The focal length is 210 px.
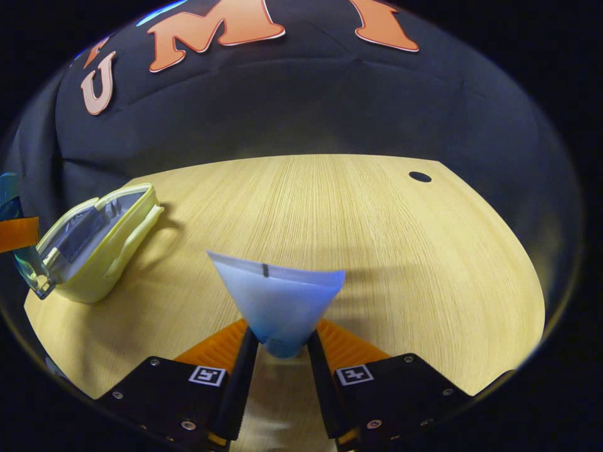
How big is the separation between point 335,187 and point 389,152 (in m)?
0.264

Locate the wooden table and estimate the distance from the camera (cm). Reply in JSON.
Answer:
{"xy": [364, 251], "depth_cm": 24.6}

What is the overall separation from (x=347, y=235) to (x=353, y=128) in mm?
357

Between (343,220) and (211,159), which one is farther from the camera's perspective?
(211,159)

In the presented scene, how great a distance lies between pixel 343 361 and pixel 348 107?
20.78 inches

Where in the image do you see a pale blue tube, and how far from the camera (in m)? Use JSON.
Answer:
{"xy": [276, 305], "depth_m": 0.083}

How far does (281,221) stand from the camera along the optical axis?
1.008ft

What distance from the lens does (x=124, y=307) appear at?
0.178 meters

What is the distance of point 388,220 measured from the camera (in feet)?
0.953

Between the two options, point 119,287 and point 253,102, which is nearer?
point 119,287

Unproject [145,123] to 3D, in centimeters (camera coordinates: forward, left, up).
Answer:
(40.4, 46.3, 37.2)

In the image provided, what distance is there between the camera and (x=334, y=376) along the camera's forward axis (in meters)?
0.065

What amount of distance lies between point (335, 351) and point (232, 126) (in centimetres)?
56.8

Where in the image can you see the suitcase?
(94, 242)

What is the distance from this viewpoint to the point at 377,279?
8.32 inches

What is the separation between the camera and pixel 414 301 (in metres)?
0.181

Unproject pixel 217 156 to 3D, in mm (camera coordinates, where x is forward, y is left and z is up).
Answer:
(541, 249, 242)

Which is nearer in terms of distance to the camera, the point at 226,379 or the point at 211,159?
the point at 226,379

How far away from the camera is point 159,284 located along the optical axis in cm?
21.5

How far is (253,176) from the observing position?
1.453 feet
